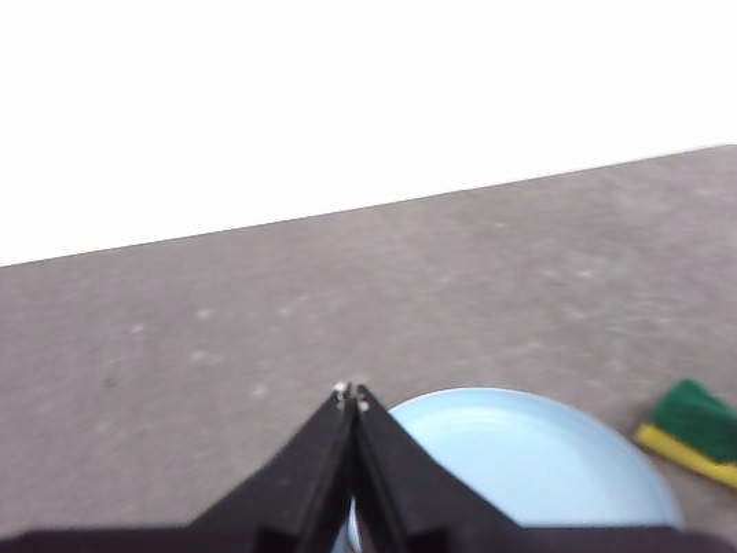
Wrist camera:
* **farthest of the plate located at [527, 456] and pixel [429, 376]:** pixel [429, 376]
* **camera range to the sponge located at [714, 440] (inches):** 16.9
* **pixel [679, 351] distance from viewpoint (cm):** 56.4
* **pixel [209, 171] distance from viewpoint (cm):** 74.6
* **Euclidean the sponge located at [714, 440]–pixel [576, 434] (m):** 0.087
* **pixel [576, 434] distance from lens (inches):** 17.8
